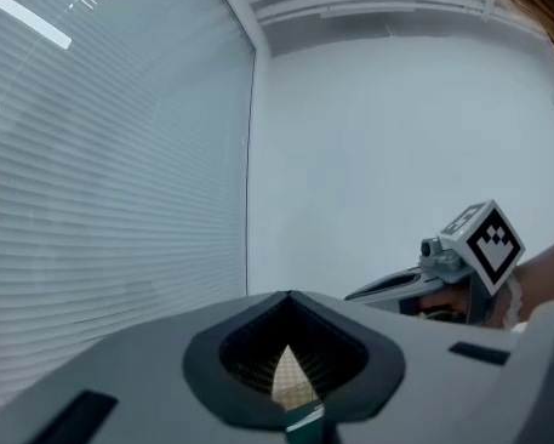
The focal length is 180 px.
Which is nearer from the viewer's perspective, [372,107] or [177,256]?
[177,256]

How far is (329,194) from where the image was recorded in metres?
1.017

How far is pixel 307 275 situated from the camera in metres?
1.019

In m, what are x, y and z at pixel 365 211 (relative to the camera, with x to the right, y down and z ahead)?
(0.489, -0.052, 0.944)

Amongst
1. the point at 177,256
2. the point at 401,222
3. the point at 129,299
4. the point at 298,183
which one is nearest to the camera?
the point at 129,299

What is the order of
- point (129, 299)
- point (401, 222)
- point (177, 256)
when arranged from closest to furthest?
point (129, 299) < point (177, 256) < point (401, 222)

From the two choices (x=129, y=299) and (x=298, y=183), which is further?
(x=298, y=183)

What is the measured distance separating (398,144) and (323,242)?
738mm

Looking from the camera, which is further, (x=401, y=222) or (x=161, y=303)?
(x=401, y=222)

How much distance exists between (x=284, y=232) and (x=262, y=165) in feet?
1.430

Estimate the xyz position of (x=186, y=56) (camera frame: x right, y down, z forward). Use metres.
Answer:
(-0.350, -0.603, 0.487)

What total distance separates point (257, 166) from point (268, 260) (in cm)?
56.1

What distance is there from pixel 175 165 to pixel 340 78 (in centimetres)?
127.1

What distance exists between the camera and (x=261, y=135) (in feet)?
3.563

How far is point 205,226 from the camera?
2.204 ft

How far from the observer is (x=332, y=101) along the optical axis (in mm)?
1054

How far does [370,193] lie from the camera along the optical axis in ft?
3.086

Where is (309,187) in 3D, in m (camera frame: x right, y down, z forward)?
(0.194, -0.205, 1.058)

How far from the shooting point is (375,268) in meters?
0.905

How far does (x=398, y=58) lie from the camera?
0.903 metres

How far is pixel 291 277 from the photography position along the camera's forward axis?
1.047m

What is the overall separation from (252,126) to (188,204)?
2.128 ft

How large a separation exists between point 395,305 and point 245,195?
33.93 inches
